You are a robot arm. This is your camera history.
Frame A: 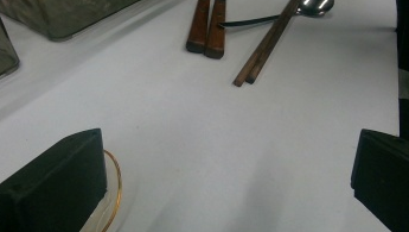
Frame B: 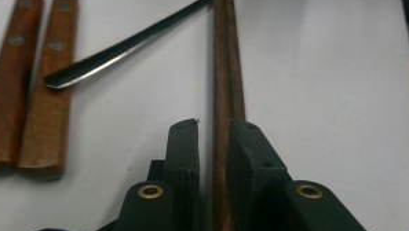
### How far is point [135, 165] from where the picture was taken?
11.9 centimeters

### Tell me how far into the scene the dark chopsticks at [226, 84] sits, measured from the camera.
14.3 centimeters

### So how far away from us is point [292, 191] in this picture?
6.9 centimeters

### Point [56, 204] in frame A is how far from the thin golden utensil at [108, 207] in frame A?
7.5 centimeters

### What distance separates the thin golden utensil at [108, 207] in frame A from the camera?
12.9 centimeters

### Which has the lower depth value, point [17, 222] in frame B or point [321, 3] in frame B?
point [17, 222] in frame B

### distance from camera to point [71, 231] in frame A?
6.6 centimeters

